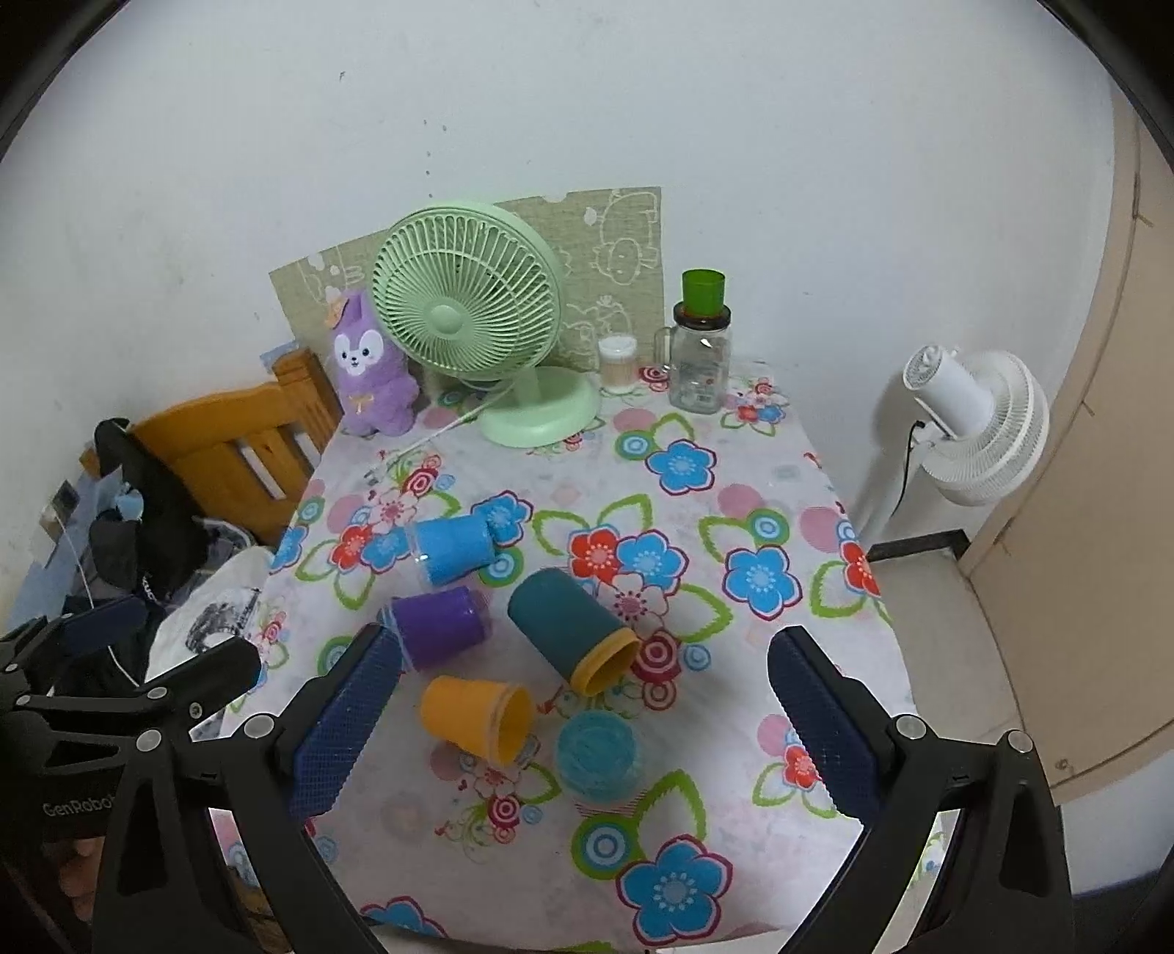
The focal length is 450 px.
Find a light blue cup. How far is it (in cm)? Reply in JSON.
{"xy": [451, 549], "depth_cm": 41.7}
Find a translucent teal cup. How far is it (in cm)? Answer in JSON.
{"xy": [599, 756], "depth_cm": 26.6}
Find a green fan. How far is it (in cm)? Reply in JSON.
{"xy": [469, 309], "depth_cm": 39.1}
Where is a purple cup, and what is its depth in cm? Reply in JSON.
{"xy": [439, 627], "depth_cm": 35.7}
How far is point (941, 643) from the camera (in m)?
0.960
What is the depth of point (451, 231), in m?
0.343
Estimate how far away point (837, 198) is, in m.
0.466
